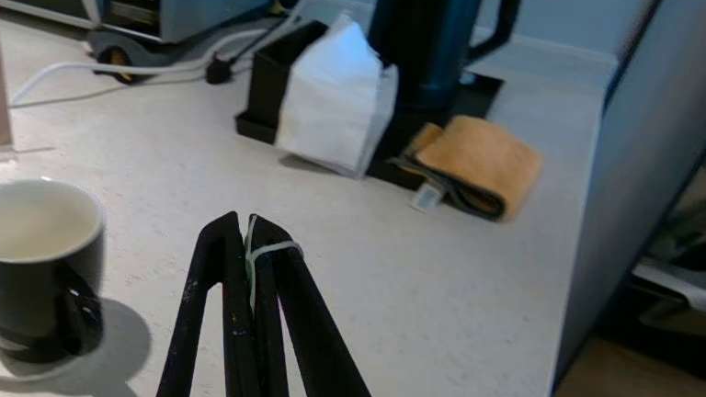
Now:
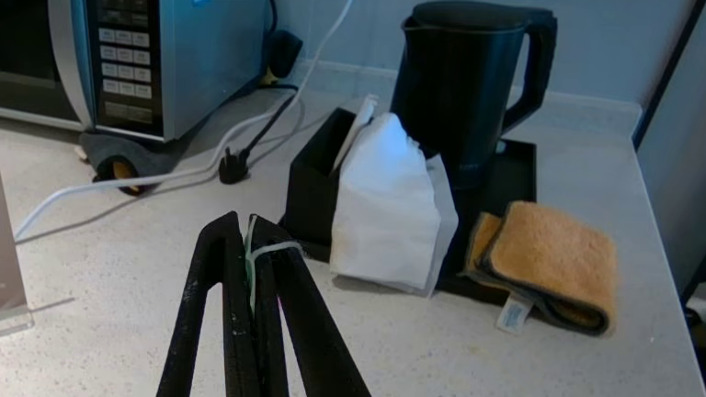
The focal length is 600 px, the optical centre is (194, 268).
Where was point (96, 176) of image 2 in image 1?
[94, 63]
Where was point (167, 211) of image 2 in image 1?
[152, 98]
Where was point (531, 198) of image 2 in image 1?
[478, 117]
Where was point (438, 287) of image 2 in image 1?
[368, 172]
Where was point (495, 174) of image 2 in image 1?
[457, 100]
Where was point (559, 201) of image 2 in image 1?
[506, 125]
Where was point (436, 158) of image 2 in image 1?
[391, 68]
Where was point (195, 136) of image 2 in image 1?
[193, 47]
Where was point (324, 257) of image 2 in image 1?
[270, 138]
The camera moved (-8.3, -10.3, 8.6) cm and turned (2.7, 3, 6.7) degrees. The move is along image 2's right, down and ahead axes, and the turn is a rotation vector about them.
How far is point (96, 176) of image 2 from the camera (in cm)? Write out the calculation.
In image 1: (94, 63)
Lens distortion: small
With the camera's turn undone = (94, 63) rotated by (-2.7, -3, -6.7) degrees = (42, 107)
Shift in y = 107 − 176 = -69 px
Pixels from centre = 107 − 268 = -161 px
Depth = (focal length × move down − pixels from centre × move ahead) ÷ shift = (600 × (-10.3) − (-161) × 8.6) ÷ (-69) = (-6180 − (-1384.6)) ÷ (-69) = -4795.4 ÷ (-69) = 69.5 cm
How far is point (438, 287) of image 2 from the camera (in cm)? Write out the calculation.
In image 1: (368, 172)
Lens distortion: small
With the camera's turn undone = (368, 172) rotated by (-2.7, -3, -6.7) degrees = (323, 184)
Shift in x = 323 − 438 = -115 px
Pixels from centre = 323 − 194 = 129 px
Depth = (focal length × move right − pixels from centre × move ahead) ÷ shift = (600 × (-8.3) − 129 × 8.6) ÷ (-115) = (-4980 − 1109.4) ÷ (-115) = -6089.4 ÷ (-115) = 53.0 cm
